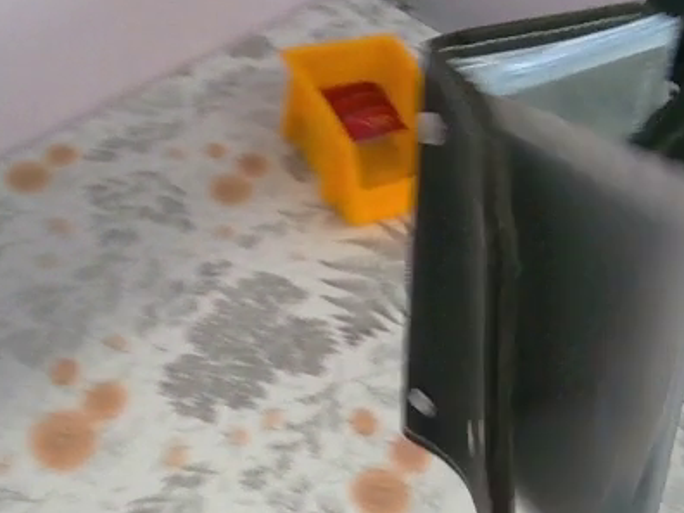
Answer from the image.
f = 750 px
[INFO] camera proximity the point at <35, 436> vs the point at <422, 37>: The point at <35, 436>.
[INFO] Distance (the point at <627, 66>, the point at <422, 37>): 74.1cm.
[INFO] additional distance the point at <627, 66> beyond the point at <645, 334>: 8.4cm.
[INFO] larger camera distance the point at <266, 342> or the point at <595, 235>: The point at <266, 342>.
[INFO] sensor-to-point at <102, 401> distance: 51.0cm.
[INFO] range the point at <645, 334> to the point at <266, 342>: 48.0cm.
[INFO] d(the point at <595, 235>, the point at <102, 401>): 46.4cm.
